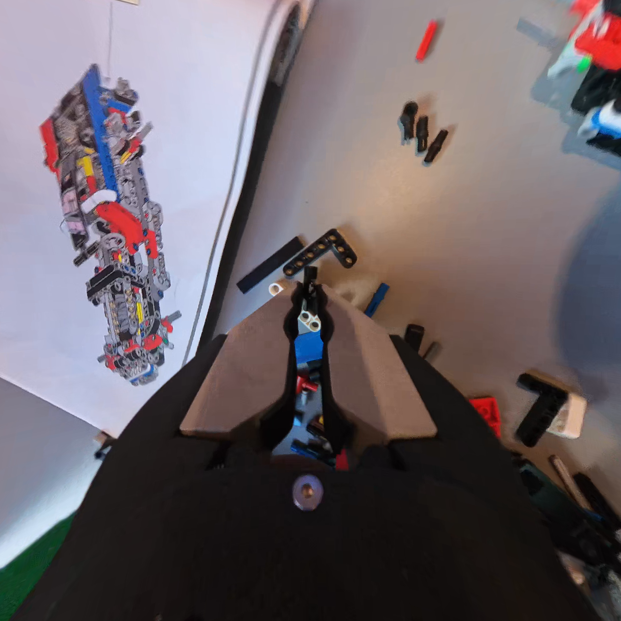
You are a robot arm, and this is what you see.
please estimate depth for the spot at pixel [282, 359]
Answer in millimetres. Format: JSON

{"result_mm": 85}

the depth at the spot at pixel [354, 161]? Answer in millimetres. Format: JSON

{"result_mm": 145}

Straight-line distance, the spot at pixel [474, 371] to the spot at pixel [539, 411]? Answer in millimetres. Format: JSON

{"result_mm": 41}

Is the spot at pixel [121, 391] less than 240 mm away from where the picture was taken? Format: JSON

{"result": true}

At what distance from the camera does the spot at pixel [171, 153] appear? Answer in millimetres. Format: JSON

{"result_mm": 134}

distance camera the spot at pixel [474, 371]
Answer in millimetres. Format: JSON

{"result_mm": 159}

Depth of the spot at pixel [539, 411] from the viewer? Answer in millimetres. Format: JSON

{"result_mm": 153}

